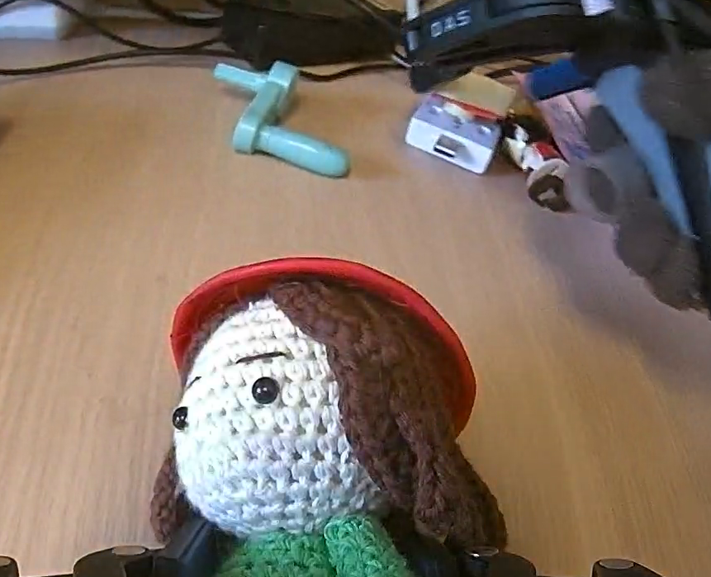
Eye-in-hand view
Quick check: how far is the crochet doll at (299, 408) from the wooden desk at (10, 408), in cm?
Around 11.2 centimeters.

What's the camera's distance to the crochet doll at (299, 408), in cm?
Around 10.8 centimeters.

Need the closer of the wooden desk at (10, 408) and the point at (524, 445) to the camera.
That would be the wooden desk at (10, 408).

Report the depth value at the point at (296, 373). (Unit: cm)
The point at (296, 373) sits about 11.1 centimeters away.

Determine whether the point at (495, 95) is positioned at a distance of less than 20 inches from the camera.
yes

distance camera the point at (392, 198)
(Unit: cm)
The camera is 29.3 centimeters from the point at (392, 198).

